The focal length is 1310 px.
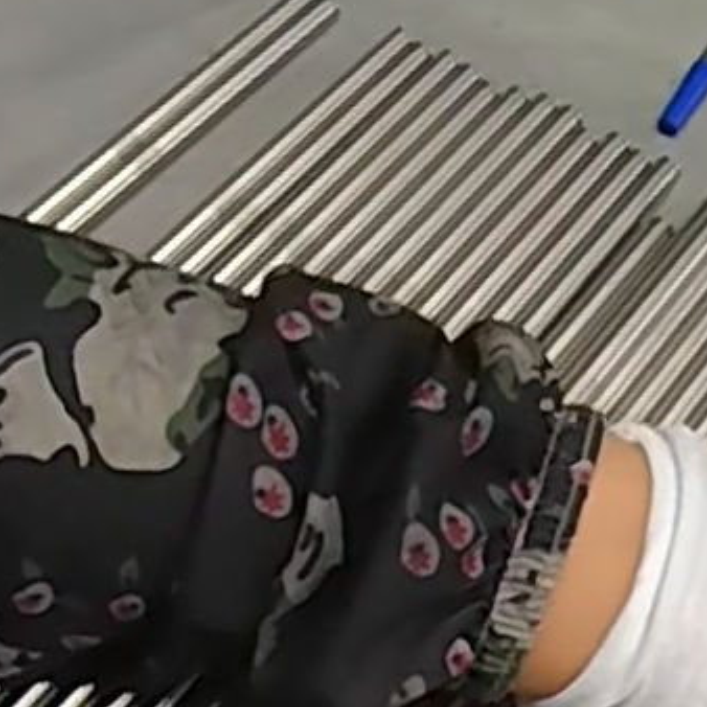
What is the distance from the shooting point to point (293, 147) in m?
0.37

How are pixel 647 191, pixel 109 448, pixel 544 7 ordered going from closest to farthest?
pixel 109 448 < pixel 647 191 < pixel 544 7

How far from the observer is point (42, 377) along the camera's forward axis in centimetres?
21.8

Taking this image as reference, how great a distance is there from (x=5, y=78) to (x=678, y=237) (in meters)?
0.20

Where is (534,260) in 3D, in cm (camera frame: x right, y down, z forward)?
(4.7, -2.4, 34.0)

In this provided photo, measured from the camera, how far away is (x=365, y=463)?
21.9 centimetres

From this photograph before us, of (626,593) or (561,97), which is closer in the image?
(626,593)

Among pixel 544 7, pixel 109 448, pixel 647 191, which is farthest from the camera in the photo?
pixel 544 7

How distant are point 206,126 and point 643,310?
135 mm

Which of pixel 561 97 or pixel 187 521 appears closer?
pixel 187 521

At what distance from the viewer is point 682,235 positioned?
0.34 metres

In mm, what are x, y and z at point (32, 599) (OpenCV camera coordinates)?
(-55, 42, 229)

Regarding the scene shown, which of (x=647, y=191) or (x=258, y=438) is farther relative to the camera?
(x=647, y=191)

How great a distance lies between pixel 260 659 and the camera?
21.9 cm

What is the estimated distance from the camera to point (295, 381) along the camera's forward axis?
0.728 feet

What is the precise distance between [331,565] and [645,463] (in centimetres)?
6.5

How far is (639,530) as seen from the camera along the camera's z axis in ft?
0.75

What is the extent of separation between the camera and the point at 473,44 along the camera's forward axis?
38.4cm

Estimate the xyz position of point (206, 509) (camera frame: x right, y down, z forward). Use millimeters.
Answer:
(-24, 26, 220)

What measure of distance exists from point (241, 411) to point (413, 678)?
53 mm

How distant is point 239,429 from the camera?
0.719ft

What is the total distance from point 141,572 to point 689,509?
0.10m

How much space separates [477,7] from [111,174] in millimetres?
121
